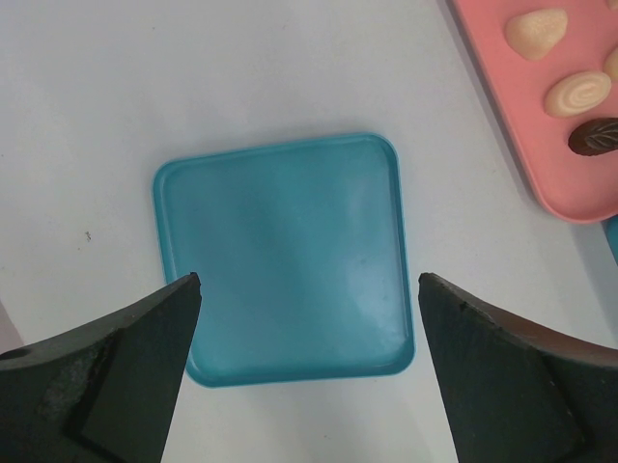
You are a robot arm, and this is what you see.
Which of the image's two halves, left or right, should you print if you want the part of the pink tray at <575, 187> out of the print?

left

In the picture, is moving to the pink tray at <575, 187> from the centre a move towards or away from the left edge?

away from

